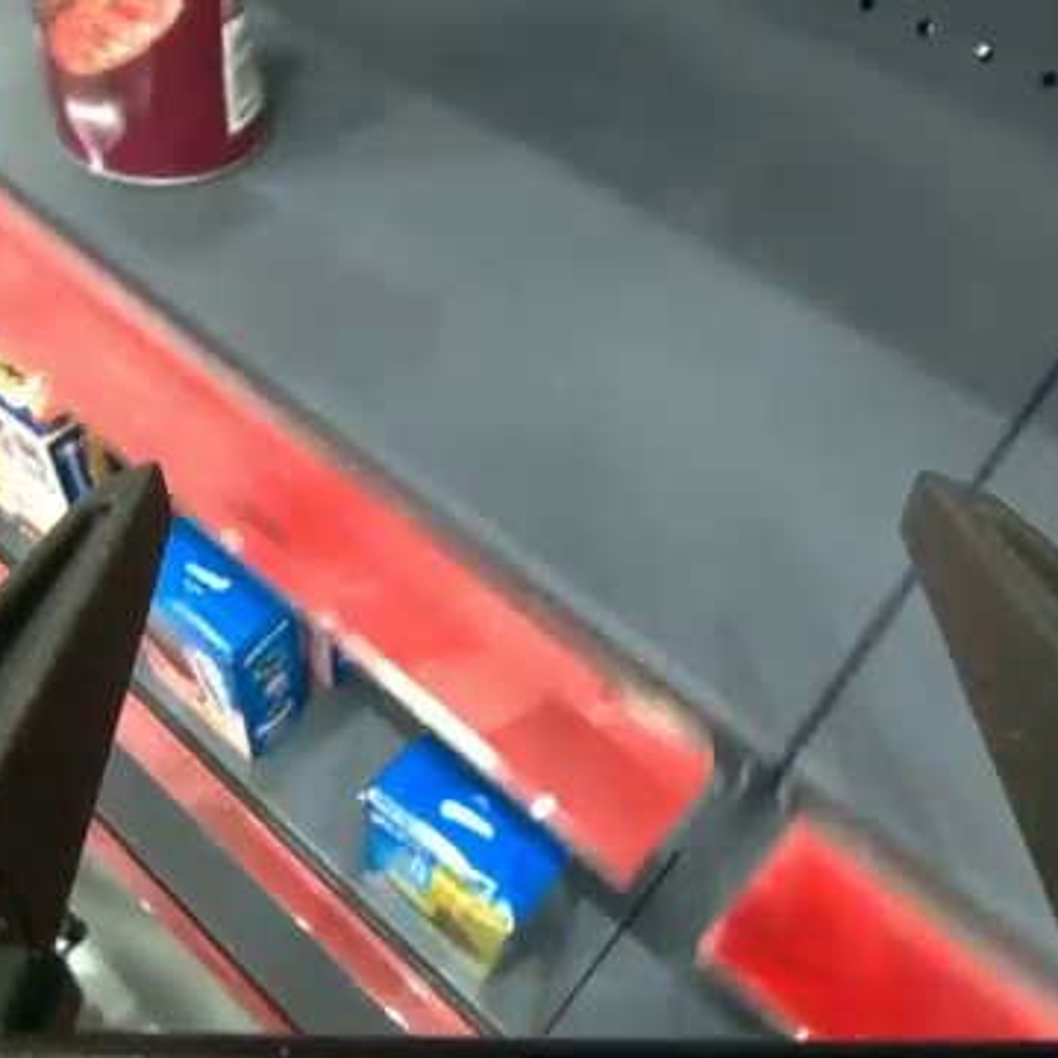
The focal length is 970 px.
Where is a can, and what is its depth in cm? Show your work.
Pixel: (160, 74)
Endpoints: (48, 92), (265, 92)
Apparent size = 265 - 48 = 217 px
Actual size ~ 6.1 cm
Distance = focal length * actual size / apparent size = 970 * 6.1 / 217 = 27.3 cm
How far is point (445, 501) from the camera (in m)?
0.231
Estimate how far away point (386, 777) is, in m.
0.461
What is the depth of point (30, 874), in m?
0.084
